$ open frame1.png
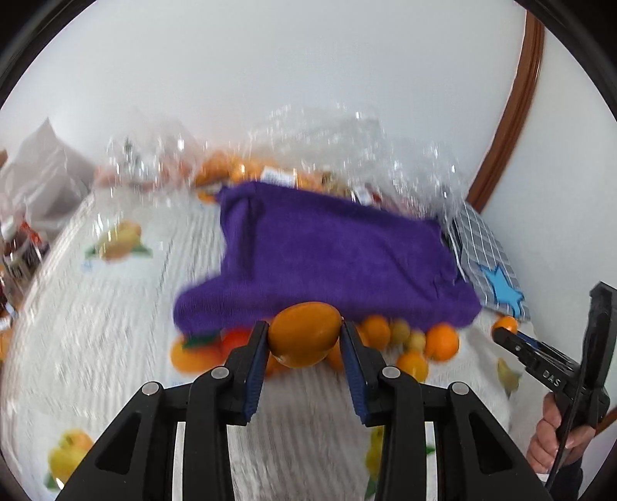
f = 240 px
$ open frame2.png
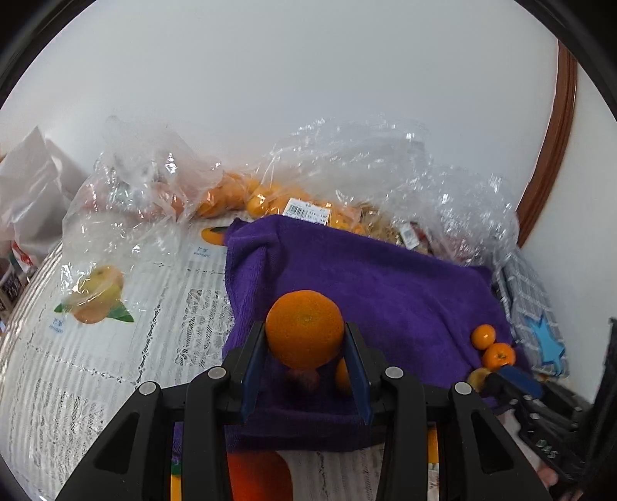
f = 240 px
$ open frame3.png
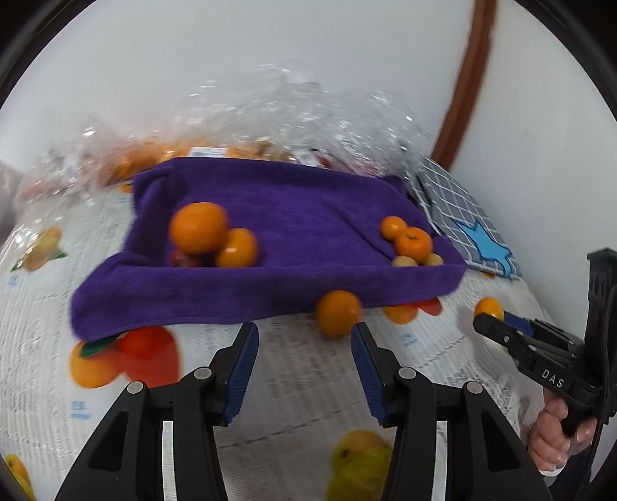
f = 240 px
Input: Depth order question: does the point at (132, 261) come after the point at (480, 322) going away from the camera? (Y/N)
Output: N
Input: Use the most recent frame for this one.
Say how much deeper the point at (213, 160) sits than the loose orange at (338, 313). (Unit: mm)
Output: The gap is 113 millimetres.
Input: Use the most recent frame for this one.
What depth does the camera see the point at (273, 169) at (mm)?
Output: I'd estimate 296 millimetres.
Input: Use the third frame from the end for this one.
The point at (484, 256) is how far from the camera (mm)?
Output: 420 millimetres or so.
